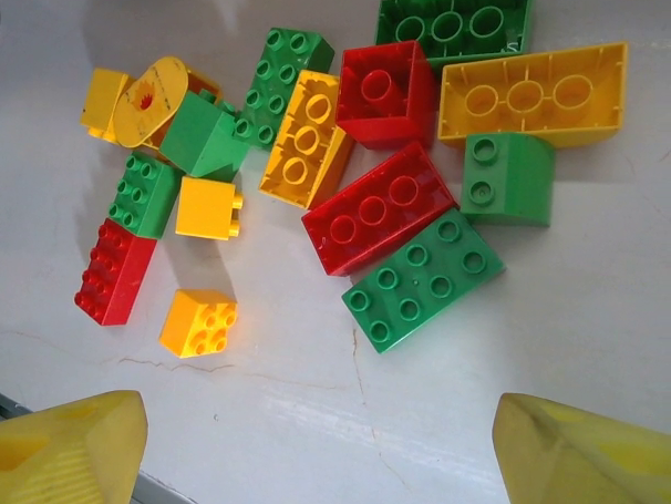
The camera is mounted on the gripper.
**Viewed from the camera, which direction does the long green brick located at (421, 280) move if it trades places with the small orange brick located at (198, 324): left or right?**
Left

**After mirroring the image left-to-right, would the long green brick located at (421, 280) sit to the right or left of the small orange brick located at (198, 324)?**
Left

